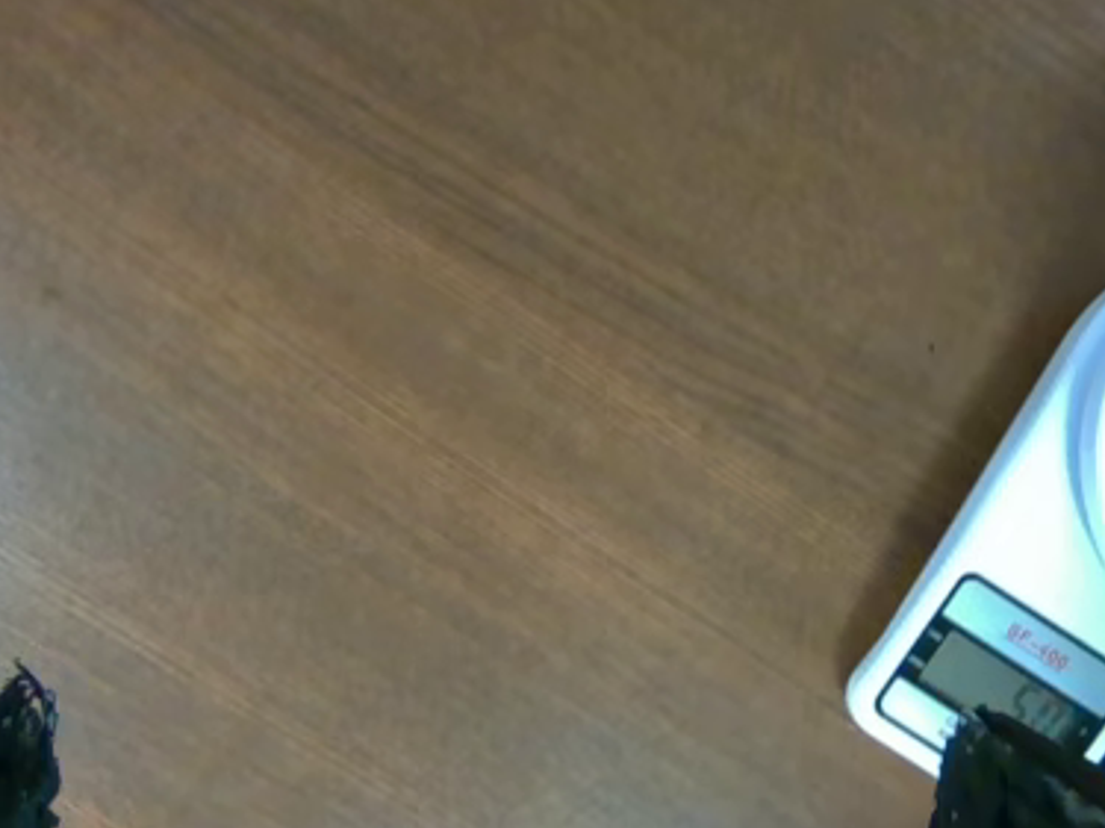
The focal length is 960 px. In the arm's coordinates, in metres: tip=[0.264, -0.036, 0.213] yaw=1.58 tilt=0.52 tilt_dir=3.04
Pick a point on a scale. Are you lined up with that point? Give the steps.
Scale: pixel (1044, 596)
Spot straight below the gripper: (467, 563)
Gap right in the image ≈ 0.186 m
Gap up in the image ≈ -0.009 m
Image right, in the arm's axes = (cos(yaw), sin(yaw)) = (cos(1.58), sin(1.58)) = (-0.009, 1.000)
Image up, in the arm's axes = (-sin(yaw), cos(yaw)) = (-1.000, -0.009)
Move = gap right × image right + gap up × image up = 0.186 × (-0.009, 1.000) + (-0.009) × (-1.000, -0.009) = (0.007, 0.186) m
Target = tip + move = (0.264, -0.036) + (0.007, 0.186) = (0.271, 0.150) m
Distance to move = √(0.007² + 0.186²) = 0.186 m
Lined up (within 0.02 m)? 0.186 ≥ 0.02, so no
